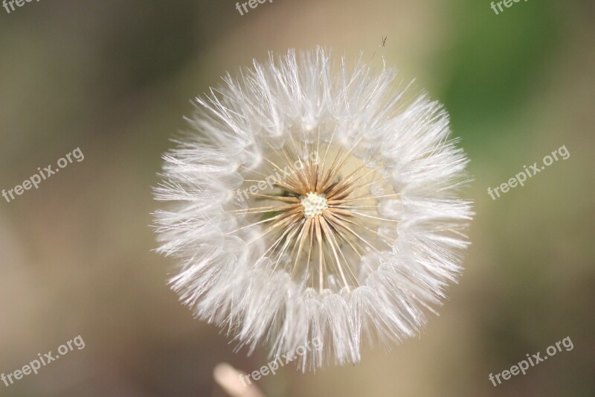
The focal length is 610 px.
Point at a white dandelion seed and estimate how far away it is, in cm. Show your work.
Position in the image: (315, 207)
Edge pixels: (157, 198), (471, 211)
Apparent span = sqrt((471 - 157)**2 + (211 - 198)**2) = 314 px
Real span ~ 4.5 cm
Depth = focal length * real span / apparent span = 610 * 4.5 / 314 = 8.7 cm
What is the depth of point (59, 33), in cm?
11.6
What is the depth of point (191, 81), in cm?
11.4
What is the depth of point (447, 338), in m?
0.12
